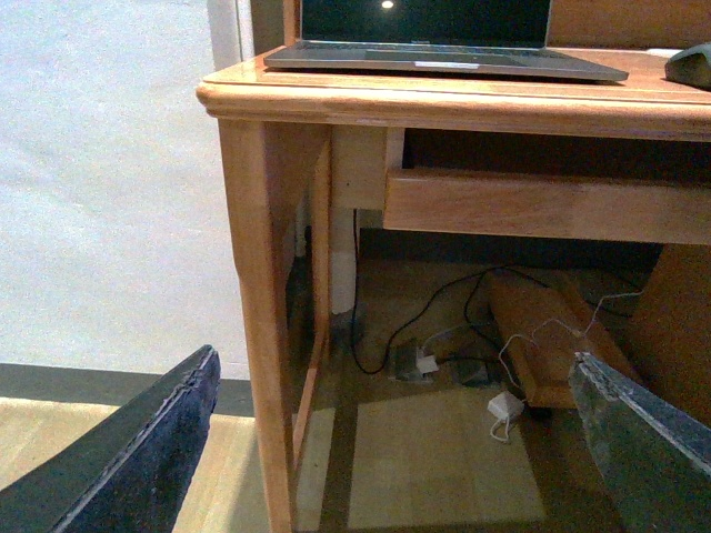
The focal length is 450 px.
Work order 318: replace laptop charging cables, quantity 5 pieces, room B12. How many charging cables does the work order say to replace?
The work order says to replace 5 pieces.
Is the surface at (136,63) further back in the scene than the surface at (153,315)? True or false?
False
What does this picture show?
It shows a wooden desk with an open laptop on it and a tangle of cables and adapters on the floor below, seen between two dark gripper fingers.
depth of the small white adapter seen at (506,405)
(in cm) A rough figure will do. Digits only.
99
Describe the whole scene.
A wooden desk stands against a pale wall, with an open laptop on top and part of a grey-green object at the right edge. Underneath it, black and white cables and white adapters lie on the floor near a wooden piece. Two dark, textured gripper fingers reach in from the lower left and lower right.
